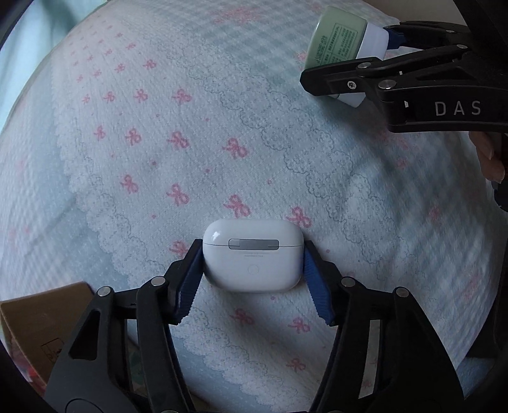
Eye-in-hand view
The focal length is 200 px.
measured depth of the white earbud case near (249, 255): 10 centimetres
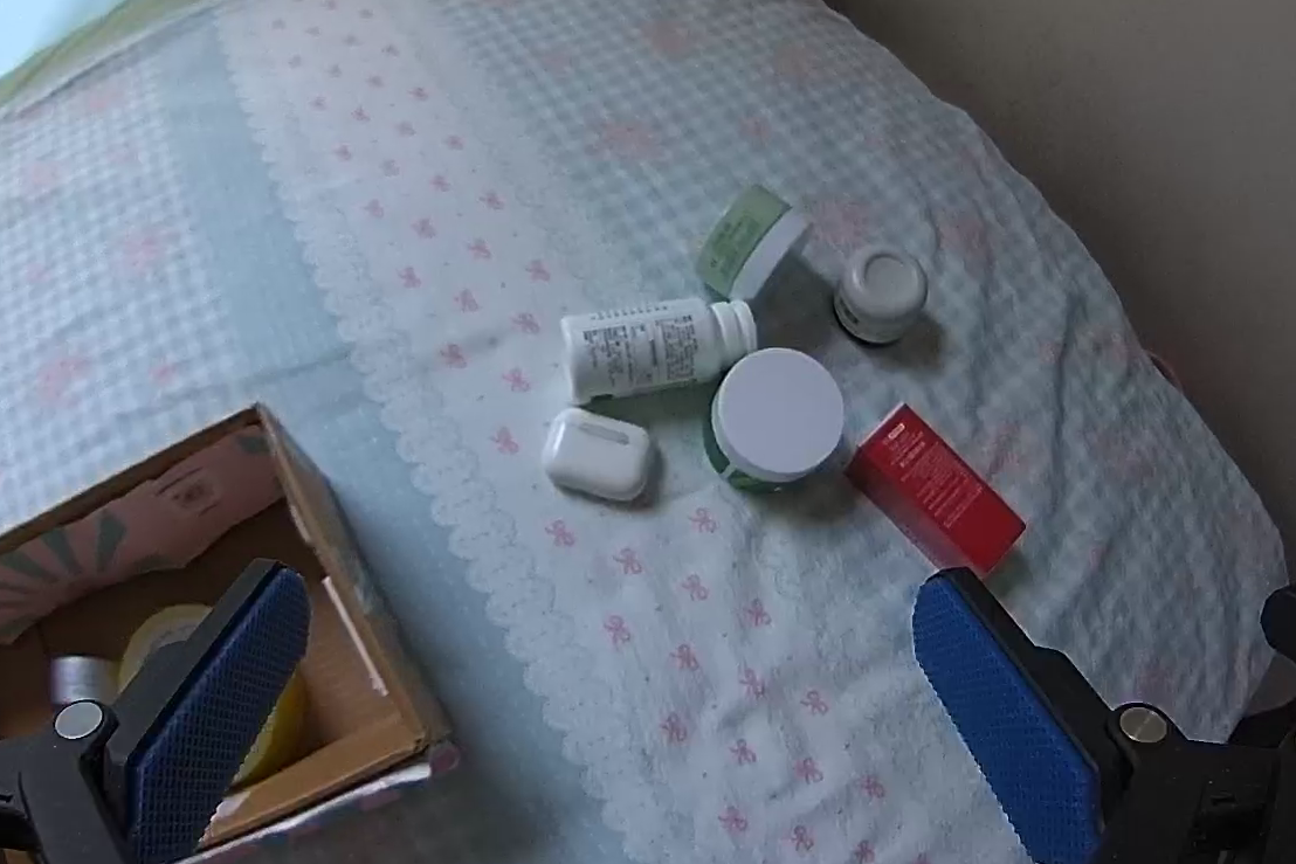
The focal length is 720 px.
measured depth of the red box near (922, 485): 36 centimetres
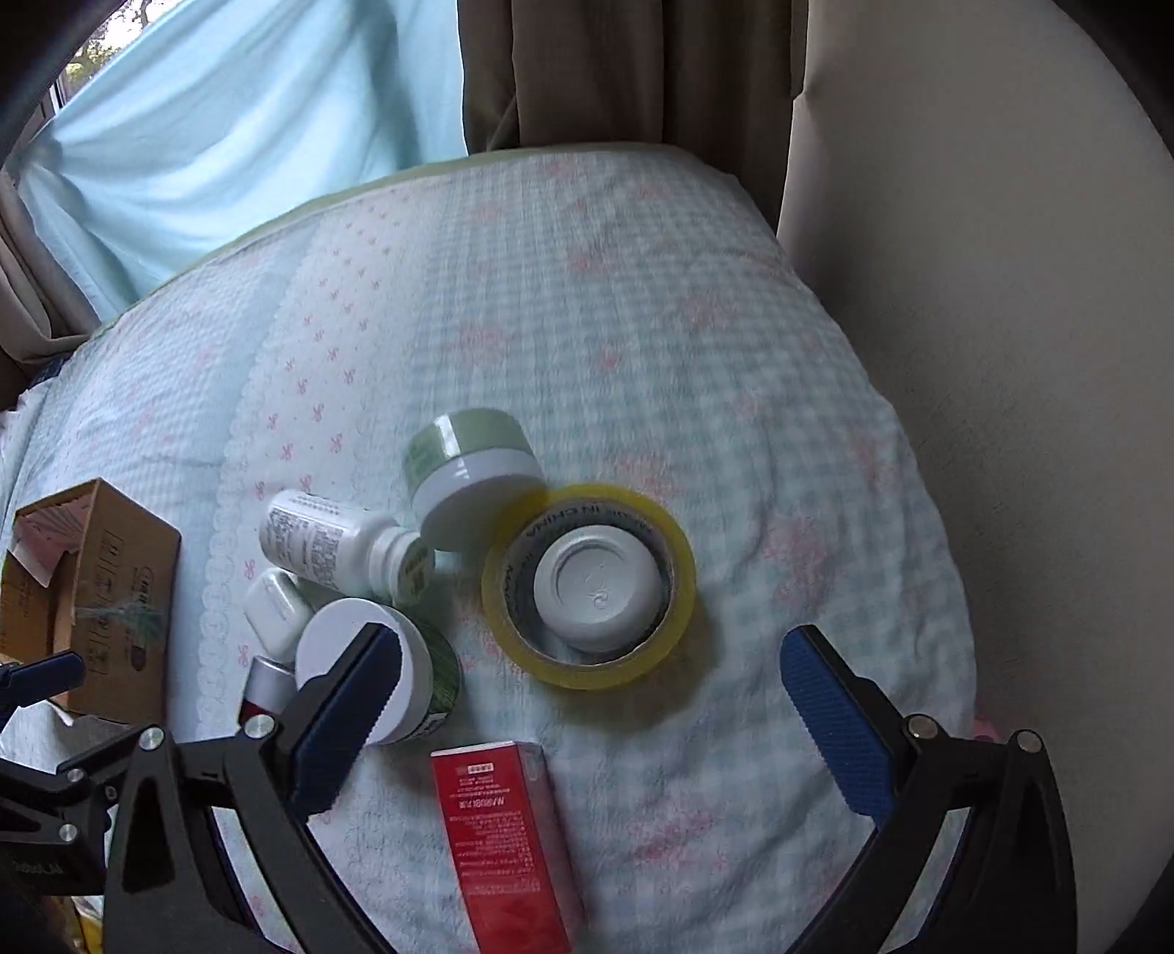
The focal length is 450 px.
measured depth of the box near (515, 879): 14 centimetres
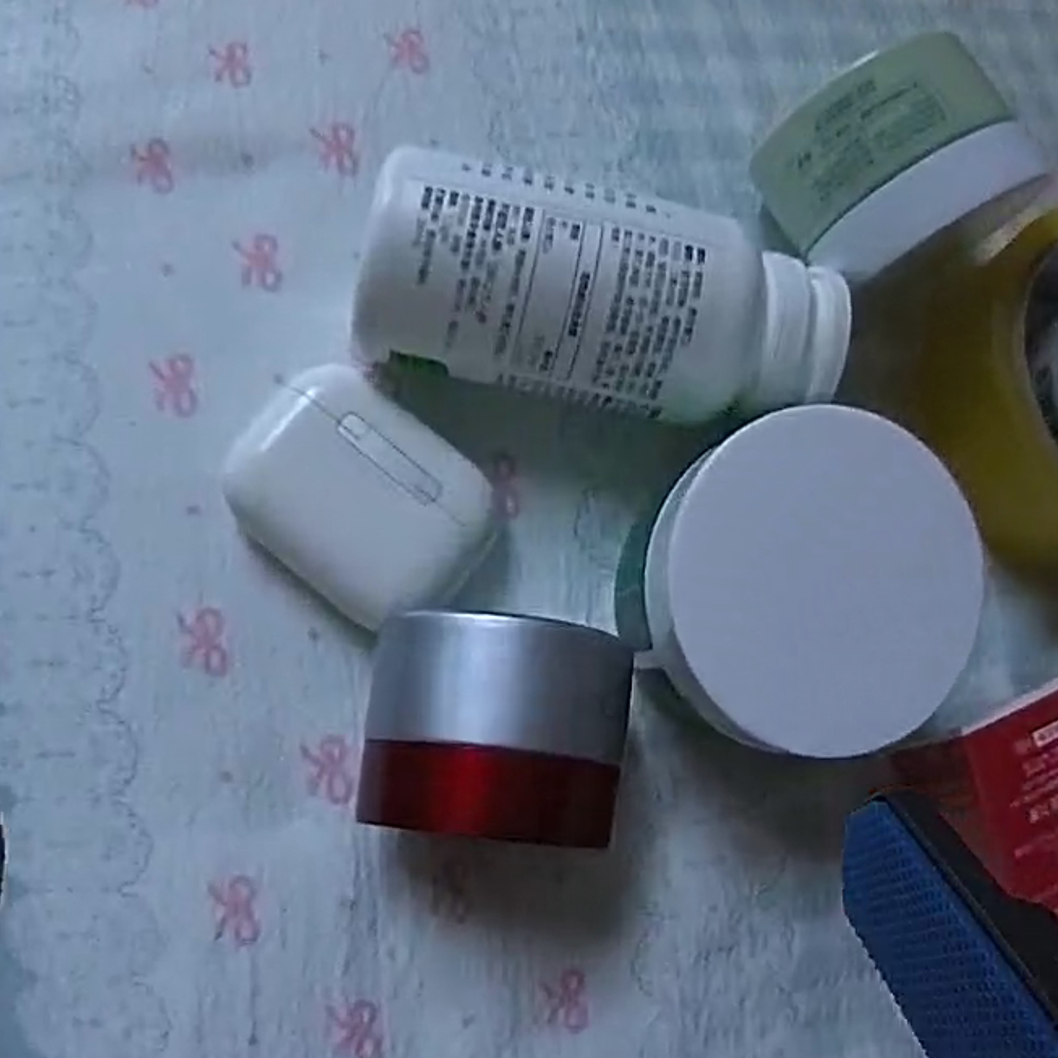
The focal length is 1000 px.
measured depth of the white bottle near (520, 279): 19 centimetres
